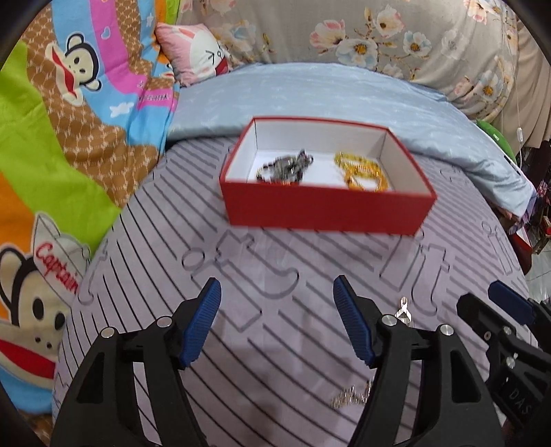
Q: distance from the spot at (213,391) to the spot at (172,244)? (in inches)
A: That's roughly 6.4 in.
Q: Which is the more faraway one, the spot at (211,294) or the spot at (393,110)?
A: The spot at (393,110) is farther.
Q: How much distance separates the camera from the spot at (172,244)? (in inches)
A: Its depth is about 8.7 in.
